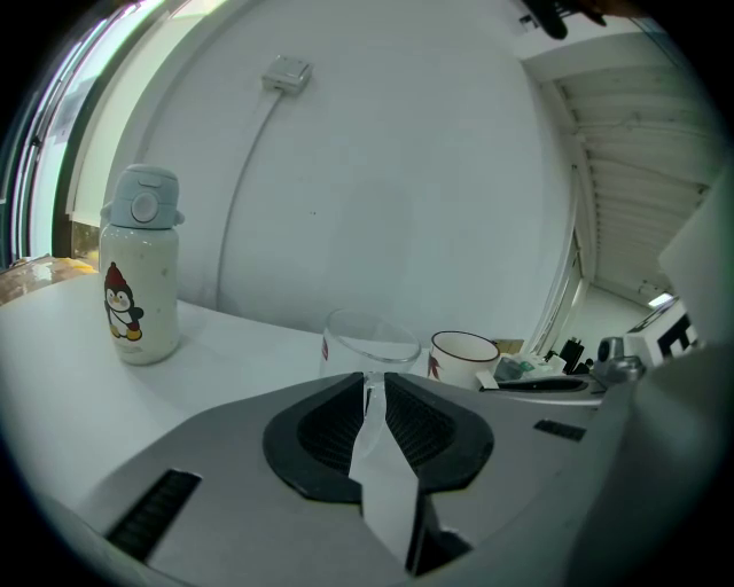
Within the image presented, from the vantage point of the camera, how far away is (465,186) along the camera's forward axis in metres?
0.438

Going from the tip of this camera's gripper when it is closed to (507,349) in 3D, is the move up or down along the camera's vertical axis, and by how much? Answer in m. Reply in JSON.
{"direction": "down", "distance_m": 0.305}

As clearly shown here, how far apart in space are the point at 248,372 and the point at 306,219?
300mm

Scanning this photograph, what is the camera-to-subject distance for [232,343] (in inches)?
7.47

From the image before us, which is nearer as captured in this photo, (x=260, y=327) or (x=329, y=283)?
(x=260, y=327)

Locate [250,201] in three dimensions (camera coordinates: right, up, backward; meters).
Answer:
(-0.241, 0.184, -0.287)

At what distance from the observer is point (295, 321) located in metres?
0.391

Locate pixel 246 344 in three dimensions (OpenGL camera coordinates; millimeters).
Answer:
(-167, -72, -200)

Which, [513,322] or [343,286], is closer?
[343,286]

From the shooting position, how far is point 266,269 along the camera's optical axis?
0.339 metres

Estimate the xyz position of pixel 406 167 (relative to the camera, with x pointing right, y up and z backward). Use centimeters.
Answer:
(9.2, 30.5, -36.8)

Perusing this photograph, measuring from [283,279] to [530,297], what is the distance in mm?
1290

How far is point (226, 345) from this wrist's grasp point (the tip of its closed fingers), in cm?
20.6

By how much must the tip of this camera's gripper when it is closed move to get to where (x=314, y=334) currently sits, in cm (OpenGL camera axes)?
(-10.3, -2.1, -17.9)

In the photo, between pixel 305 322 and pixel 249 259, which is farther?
pixel 305 322

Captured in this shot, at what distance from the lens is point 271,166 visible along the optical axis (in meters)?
0.279

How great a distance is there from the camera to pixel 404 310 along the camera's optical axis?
48.5 centimetres

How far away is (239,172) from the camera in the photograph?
0.844ft

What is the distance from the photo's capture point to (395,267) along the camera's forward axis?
1.433ft

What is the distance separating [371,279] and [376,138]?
34.2cm

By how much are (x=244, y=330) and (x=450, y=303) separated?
561 millimetres

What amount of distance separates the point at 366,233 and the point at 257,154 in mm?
294

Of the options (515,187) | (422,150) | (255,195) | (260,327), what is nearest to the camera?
(260,327)

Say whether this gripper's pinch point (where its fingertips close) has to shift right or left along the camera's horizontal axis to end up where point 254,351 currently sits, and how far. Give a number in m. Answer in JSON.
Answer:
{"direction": "left", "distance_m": 0.159}

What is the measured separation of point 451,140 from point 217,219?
0.630 m

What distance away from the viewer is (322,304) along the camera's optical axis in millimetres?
402

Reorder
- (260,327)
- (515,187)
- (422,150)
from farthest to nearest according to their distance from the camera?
1. (515,187)
2. (422,150)
3. (260,327)
